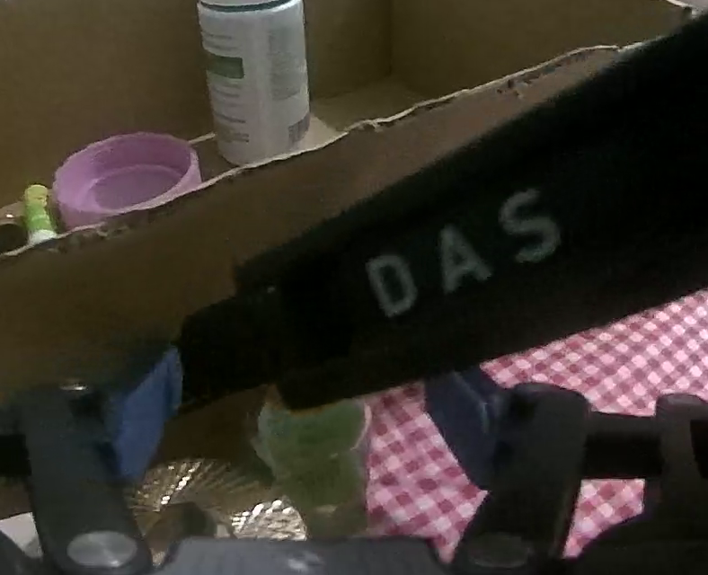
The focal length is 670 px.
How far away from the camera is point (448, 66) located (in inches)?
14.56

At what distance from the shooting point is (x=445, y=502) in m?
0.211

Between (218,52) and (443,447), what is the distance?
21.0 centimetres

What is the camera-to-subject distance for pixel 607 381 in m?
0.244

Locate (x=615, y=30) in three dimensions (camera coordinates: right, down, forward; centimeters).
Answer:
(11.7, -10.8, 26.3)

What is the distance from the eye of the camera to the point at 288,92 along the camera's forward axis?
0.332 m

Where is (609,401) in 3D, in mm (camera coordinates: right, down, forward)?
(95, 44, 237)

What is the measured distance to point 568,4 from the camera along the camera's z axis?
0.279 metres

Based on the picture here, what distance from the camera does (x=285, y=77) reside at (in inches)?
12.80

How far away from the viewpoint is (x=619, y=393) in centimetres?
24.0

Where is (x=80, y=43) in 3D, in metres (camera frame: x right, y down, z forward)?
(-0.141, -0.124, 0.310)

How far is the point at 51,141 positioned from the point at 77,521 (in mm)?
310

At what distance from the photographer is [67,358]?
154mm

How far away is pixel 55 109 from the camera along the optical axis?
1.050 feet

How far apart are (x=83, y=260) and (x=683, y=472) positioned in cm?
12.4
